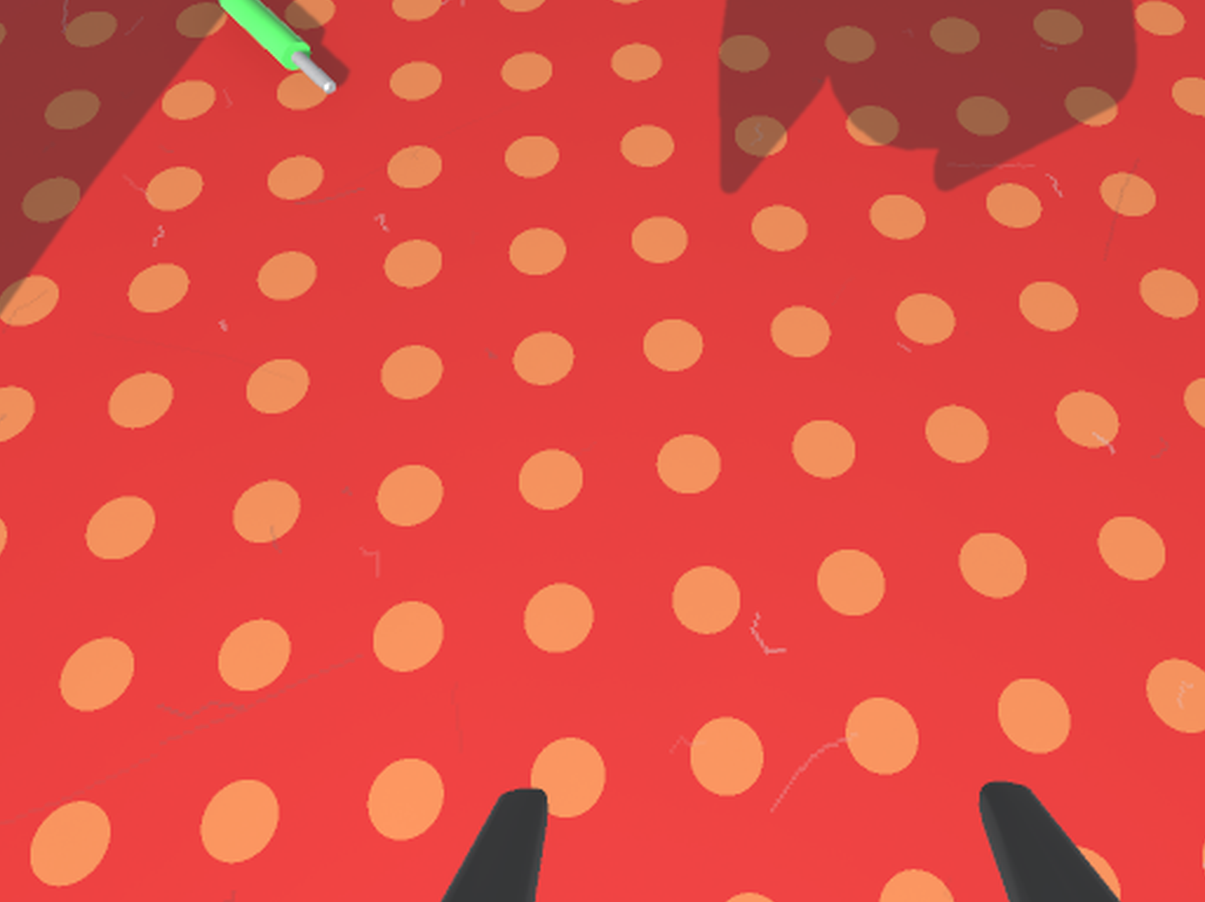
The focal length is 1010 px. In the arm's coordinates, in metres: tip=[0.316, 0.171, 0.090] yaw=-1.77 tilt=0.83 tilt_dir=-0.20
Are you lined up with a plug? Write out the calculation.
Plug: pixel (268, 31)
Going straight down, the gripper lands at: (731, 849)
Gap right in the picture: about -0.132 m
Gap up in the picture: about 0.218 m
Picture right, in the arm's axes = (cos(yaw), sin(yaw)) = (cos(-1.77), sin(-1.77)) = (-0.198, -0.980)
Picture up, in the arm's axes = (-sin(yaw), cos(yaw)) = (0.980, -0.198)
Move = gap right * picture right + gap up * picture up = -0.132 * (-0.198, -0.980) + 0.218 * (0.980, -0.198) = (0.240, 0.086) m
Goal = tip + move = (0.316, 0.171) + (0.240, 0.086) = (0.556, 0.257) m
Length of the move = sqrt(0.240^2 + 0.086^2) = 0.255 m
Lined up (within 0.02 m)? 0.255 >= 0.02, so no
